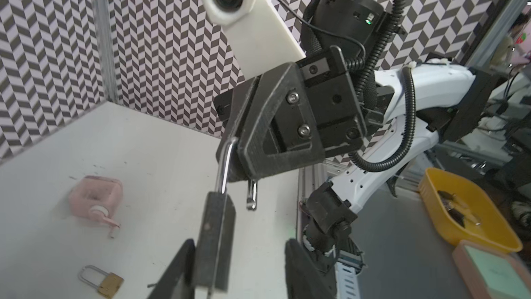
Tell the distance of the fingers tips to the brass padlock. 40.4 centimetres from the fingertips.
